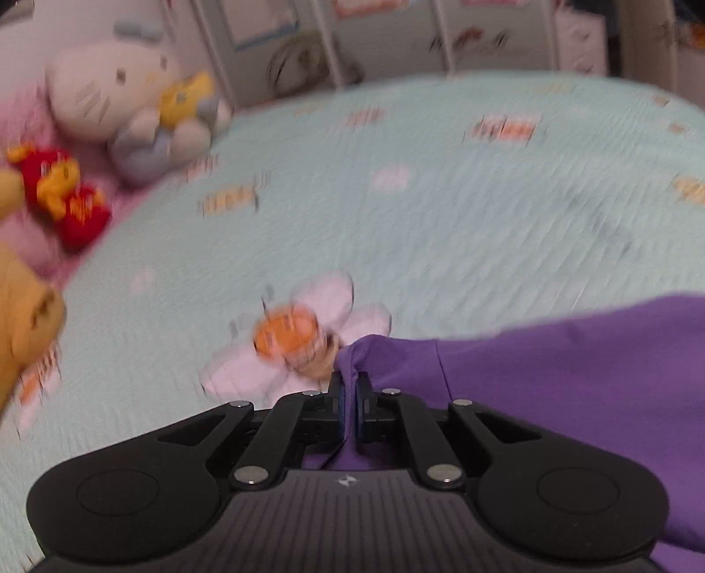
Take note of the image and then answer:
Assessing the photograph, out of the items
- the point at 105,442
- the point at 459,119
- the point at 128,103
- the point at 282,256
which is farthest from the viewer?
the point at 128,103

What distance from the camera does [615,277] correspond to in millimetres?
203

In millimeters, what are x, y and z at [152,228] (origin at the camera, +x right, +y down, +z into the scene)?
(-333, -120, 480)

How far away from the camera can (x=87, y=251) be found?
54.0cm

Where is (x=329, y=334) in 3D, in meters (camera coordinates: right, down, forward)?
(-0.013, 0.026, 0.238)

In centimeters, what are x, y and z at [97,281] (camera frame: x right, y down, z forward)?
(-39.9, -2.7, 41.1)

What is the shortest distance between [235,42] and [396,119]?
5.509ft

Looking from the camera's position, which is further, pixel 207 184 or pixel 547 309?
pixel 207 184

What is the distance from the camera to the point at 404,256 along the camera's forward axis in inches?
10.95

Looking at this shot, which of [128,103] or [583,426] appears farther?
[128,103]

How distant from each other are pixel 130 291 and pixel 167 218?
18.9 cm

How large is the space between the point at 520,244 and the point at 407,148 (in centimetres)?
26.4

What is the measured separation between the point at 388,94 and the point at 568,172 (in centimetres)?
59.6

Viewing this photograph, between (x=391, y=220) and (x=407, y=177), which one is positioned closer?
(x=391, y=220)

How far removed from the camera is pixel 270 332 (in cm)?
25.2

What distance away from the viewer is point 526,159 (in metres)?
0.359

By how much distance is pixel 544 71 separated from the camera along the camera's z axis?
1.353 m

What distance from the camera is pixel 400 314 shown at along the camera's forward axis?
23.6 cm

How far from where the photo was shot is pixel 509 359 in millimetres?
149

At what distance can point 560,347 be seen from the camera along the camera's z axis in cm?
14.4

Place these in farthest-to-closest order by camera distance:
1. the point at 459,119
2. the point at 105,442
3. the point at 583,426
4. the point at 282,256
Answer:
the point at 459,119 → the point at 282,256 → the point at 105,442 → the point at 583,426

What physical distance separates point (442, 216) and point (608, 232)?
0.175 metres

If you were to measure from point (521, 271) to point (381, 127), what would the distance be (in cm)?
42.9
